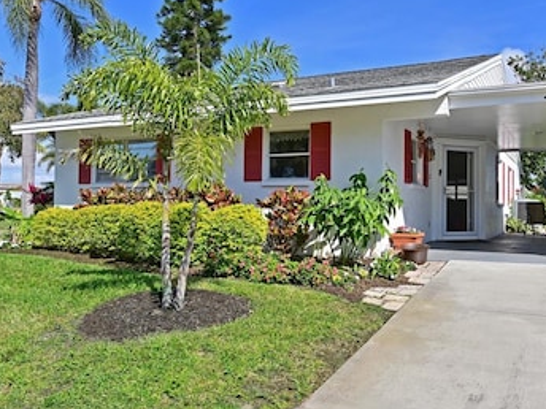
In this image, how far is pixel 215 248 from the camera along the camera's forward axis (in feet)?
22.3

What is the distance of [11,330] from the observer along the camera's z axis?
4.70 metres

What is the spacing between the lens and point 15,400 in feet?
10.9

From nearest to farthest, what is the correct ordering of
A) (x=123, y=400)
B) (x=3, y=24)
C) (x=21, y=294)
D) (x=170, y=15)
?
(x=123, y=400) < (x=21, y=294) < (x=3, y=24) < (x=170, y=15)

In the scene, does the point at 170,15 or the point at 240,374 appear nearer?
the point at 240,374

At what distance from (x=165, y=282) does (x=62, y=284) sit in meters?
2.25

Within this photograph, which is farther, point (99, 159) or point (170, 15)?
point (170, 15)

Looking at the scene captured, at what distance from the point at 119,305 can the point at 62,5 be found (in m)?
12.4

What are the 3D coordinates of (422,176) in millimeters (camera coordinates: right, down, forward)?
(3171, -585, 9484)

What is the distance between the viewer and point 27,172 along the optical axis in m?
13.8

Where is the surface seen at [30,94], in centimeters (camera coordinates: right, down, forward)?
(-662, -308, 1374)

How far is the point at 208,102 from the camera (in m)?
4.72

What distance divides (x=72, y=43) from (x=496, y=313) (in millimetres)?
14334

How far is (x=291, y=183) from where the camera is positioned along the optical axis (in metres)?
8.82

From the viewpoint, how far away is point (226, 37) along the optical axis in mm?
19178

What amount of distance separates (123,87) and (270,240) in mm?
3821

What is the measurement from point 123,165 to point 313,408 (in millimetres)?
3387

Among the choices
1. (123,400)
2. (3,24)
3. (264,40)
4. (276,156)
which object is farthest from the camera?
(3,24)

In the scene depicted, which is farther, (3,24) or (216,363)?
(3,24)

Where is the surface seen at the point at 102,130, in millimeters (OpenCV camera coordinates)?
(-4013, -1778, 11677)

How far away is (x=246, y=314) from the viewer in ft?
15.7

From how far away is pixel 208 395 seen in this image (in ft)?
10.5

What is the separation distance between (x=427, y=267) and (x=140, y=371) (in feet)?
16.2
